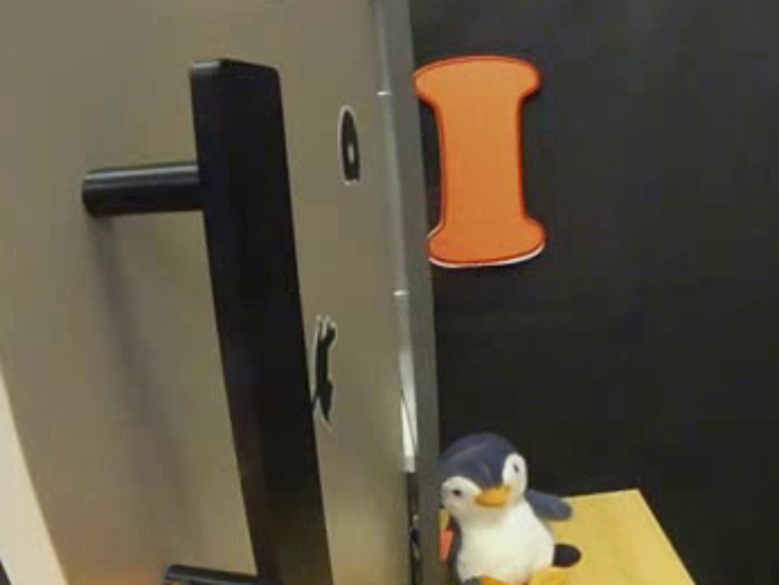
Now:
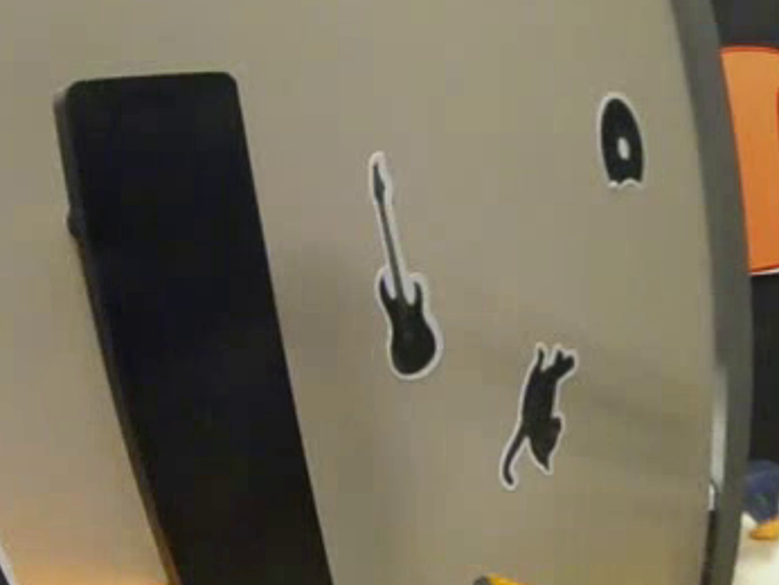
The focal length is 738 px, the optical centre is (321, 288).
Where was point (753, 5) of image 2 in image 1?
[498, 20]
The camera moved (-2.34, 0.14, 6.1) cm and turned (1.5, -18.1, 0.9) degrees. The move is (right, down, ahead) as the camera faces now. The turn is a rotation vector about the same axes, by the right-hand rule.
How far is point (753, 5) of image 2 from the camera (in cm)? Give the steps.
In image 1: (498, 20)
Lens distortion: too large to triangulate
Estimated depth ≈ 68.4 cm
